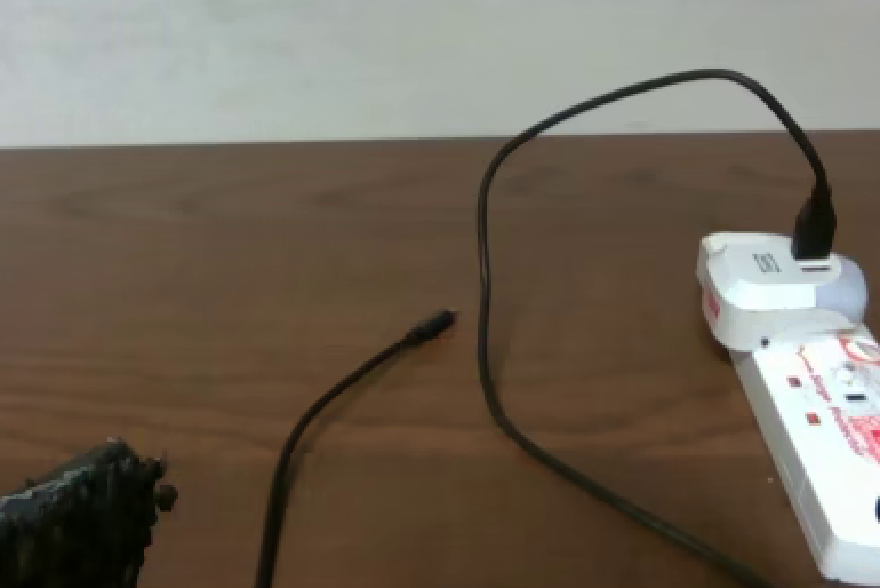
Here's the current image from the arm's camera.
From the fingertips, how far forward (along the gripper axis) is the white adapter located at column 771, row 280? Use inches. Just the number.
8.9
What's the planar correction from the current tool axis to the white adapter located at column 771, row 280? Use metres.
right 0.119, down 0.084
